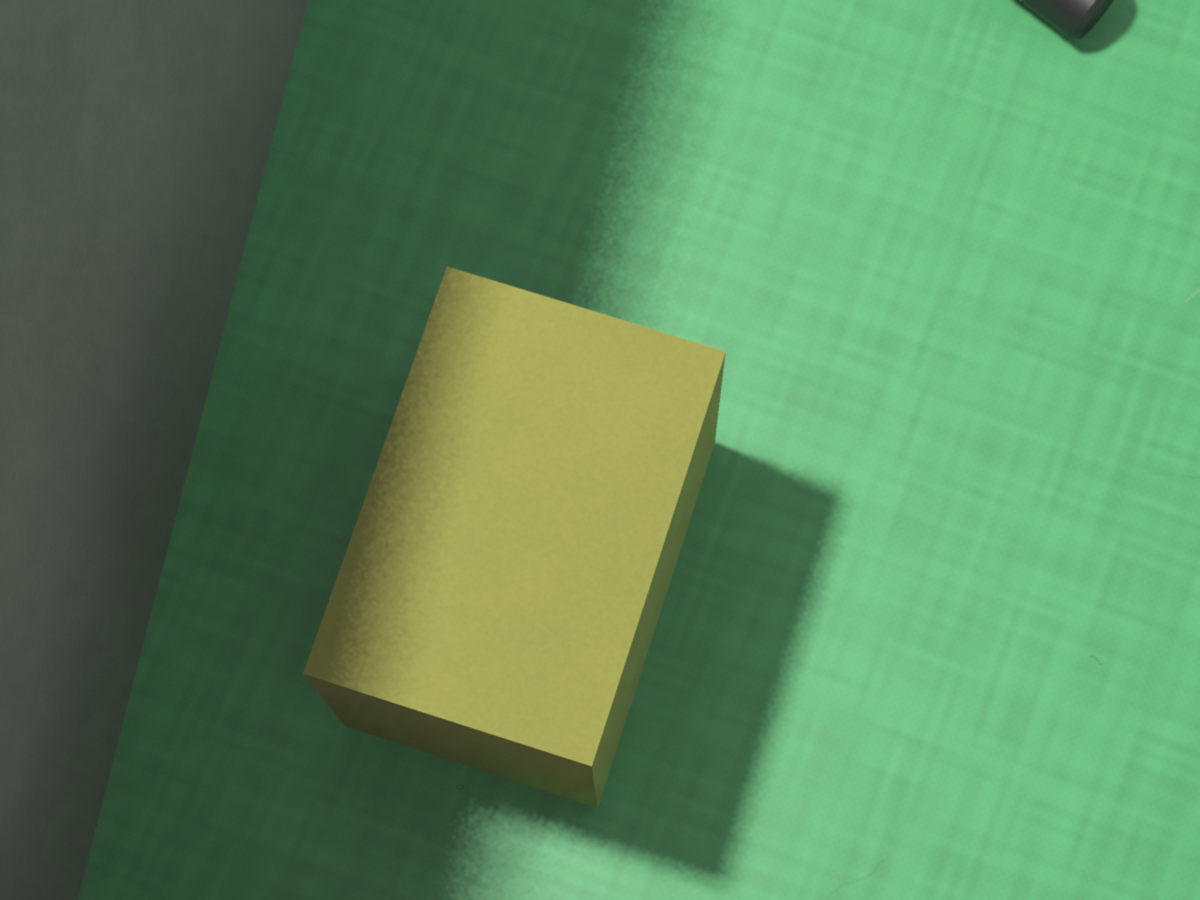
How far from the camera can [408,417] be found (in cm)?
36.5

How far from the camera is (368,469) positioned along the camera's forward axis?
0.417 meters

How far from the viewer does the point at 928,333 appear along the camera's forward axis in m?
0.422

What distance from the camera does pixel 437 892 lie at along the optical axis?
0.400 metres

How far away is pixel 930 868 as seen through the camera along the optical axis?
40.0 centimetres

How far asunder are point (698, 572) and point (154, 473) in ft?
0.288

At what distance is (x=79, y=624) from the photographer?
368 millimetres

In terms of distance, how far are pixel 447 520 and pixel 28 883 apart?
0.264 ft

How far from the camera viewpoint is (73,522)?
1.161 feet

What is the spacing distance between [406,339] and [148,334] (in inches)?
2.32

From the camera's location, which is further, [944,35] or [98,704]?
[944,35]

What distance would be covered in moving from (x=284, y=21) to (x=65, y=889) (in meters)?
0.144

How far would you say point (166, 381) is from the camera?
0.391m

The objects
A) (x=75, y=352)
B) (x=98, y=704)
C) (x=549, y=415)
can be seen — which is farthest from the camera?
(x=98, y=704)

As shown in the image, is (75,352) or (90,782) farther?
(90,782)

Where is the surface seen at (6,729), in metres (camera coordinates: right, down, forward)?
(-0.079, 0.037, 0.341)

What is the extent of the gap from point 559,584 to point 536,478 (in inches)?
0.61

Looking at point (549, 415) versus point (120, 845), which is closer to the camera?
point (549, 415)

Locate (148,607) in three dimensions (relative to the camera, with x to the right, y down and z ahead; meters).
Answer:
(-0.072, 0.025, 0.409)

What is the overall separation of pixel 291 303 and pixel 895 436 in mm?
102

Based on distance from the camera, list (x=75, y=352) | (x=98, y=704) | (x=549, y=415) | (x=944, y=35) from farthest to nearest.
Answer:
(x=944, y=35) > (x=98, y=704) > (x=549, y=415) > (x=75, y=352)

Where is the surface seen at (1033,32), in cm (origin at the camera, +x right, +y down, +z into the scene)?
(7.3, -7.1, 43.4)

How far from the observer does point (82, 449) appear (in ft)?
1.151
